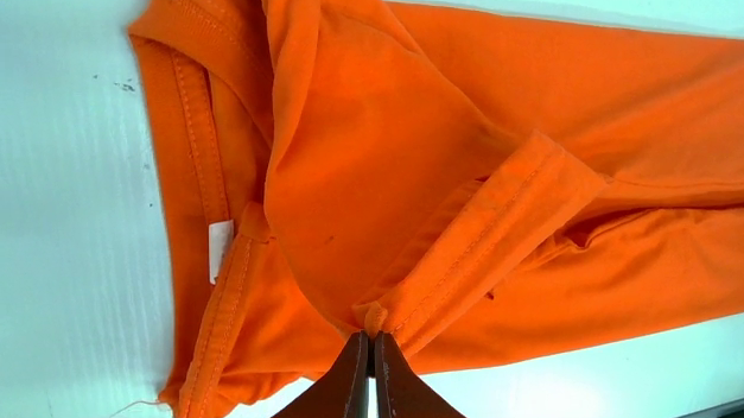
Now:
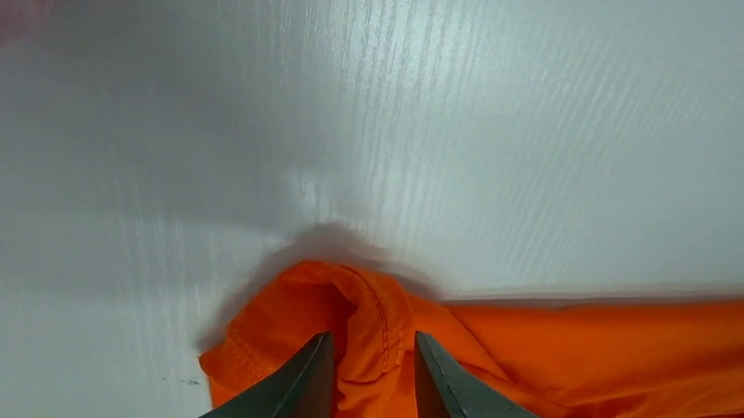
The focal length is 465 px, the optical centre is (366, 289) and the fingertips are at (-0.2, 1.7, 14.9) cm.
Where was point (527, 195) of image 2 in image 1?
out of view
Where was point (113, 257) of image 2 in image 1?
out of view
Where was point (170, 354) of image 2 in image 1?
[100, 39]
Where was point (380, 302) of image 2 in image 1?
out of view
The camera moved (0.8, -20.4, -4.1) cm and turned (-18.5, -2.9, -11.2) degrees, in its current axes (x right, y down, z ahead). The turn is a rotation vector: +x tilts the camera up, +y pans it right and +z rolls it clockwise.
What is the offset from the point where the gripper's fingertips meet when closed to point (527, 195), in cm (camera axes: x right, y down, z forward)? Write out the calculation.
Same point in image 1: out of view, so can't triangulate
Depth ≈ 17.0 cm
Right of the camera = (x - centre x) · depth / focal length = (527 - 366) · 17.0 / 465 = 5.9 cm
Down from the camera = (y - centre y) · depth / focal length = (195 - 289) · 17.0 / 465 = -3.4 cm
Offset = (right, down, depth) - fingertips = (5.9, -3.4, 17.0) - (-0.2, 1.7, 14.9) = (6.1, -5.1, 2.1) cm
If I closed now, would that point be between the fingertips? no
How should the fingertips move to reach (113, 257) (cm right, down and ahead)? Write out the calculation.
Same point in image 1: out of view, so can't triangulate
Depth ≈ 15.5 cm
Right of the camera = (x - centre x) · depth / focal length = (113 - 366) · 15.5 / 465 = -8.4 cm
Down from the camera = (y - centre y) · depth / focal length = (257 - 289) · 15.5 / 465 = -1.1 cm
Offset = (right, down, depth) - fingertips = (-8.4, -1.1, 15.5) - (-0.2, 1.7, 14.9) = (-8.2, -2.8, 0.6) cm
If I closed now, would that point be between the fingertips? no
